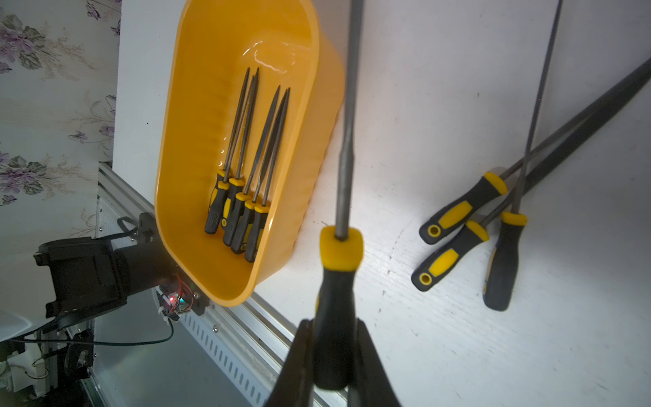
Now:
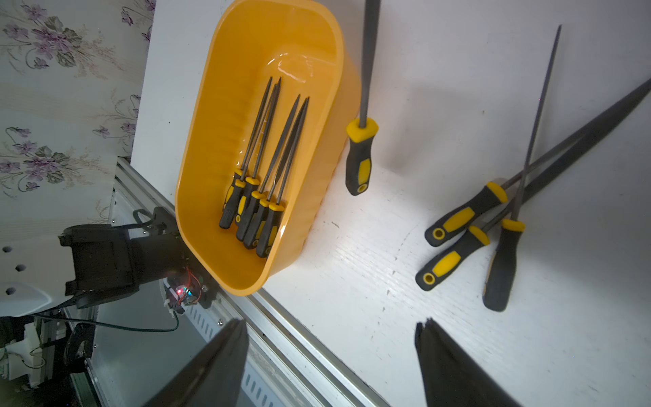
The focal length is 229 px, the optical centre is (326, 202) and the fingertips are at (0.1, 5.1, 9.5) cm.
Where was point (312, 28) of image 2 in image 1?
[288, 10]
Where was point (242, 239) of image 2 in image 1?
[230, 244]
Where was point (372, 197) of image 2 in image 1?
[363, 193]
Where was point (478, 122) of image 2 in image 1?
[473, 107]
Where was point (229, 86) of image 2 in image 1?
[203, 81]
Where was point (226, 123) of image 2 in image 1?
[204, 121]
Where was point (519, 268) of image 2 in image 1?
[522, 264]
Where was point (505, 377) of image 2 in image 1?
[508, 377]
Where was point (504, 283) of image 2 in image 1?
[506, 280]
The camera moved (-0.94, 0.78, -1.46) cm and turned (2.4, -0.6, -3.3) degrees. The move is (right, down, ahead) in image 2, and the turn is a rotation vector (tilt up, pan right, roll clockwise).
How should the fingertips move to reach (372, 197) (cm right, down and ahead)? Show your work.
Match in image 1: (363, 193)
Lens distortion: small
Corrected for the turn = (363, 193) rotated by (-2.4, 0.6, 3.3) degrees = (366, 205)
Parallax in y = 205 − 197 = 8 px, too small to triangulate
Depth by eye ≈ 21.7 cm
Right of the camera = (x − centre x) × depth ÷ focal length = (372 − 326) × 21.7 ÷ 229 = 4.4 cm
Down from the camera = (y − centre y) × depth ÷ focal length = (197 − 202) × 21.7 ÷ 229 = -0.5 cm
From the fingertips = (right, down, depth) − fingertips = (4.4, -0.5, 21.7) − (0.1, 5.1, 9.5) = (4.3, -5.6, 12.2) cm
Would the fingertips close on that exact spot? no
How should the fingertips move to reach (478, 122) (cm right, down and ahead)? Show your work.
Match in image 1: (473, 107)
Lens distortion: small
Corrected for the turn = (473, 107) rotated by (-2.4, 0.6, 3.3) degrees = (479, 126)
Parallax in y = 126 − 122 = 4 px, too small to triangulate
Depth by eye ≈ 17.4 cm
Right of the camera ≈ 11.6 cm
Down from the camera ≈ -5.6 cm
From the fingertips = (right, down, depth) − fingertips = (11.6, -5.6, 17.4) − (0.1, 5.1, 9.5) = (11.5, -10.7, 7.9) cm
Would the fingertips close on that exact spot? no
